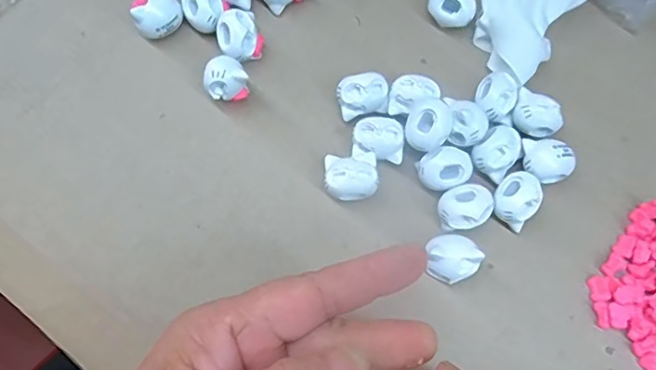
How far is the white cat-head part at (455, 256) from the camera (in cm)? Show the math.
Endpoints: (427, 256), (485, 256)
Actual size ~ 2.7 cm
Apparent size = 485 - 427 = 58 px
Focal length ~ 540 px
Depth = focal length * actual size / apparent size = 540 * 2.7 / 58 = 25.1 cm
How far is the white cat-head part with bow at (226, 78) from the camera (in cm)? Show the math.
Endpoints: (202, 77), (249, 77)
Actual size ~ 2.4 cm
Apparent size = 249 - 202 = 47 px
Depth = focal length * actual size / apparent size = 540 * 2.4 / 47 = 27.6 cm
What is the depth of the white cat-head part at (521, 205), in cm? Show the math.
Endpoints: (535, 176), (500, 219)
Actual size ~ 2.7 cm
Apparent size = sqrt((535 - 500)**2 + (219 - 176)**2) = 55 px
Depth = focal length * actual size / apparent size = 540 * 2.7 / 55 = 26.5 cm
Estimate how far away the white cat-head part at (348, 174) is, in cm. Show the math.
Endpoints: (324, 176), (378, 176)
Actual size ~ 2.7 cm
Apparent size = 378 - 324 = 54 px
Depth = focal length * actual size / apparent size = 540 * 2.7 / 54 = 27.0 cm
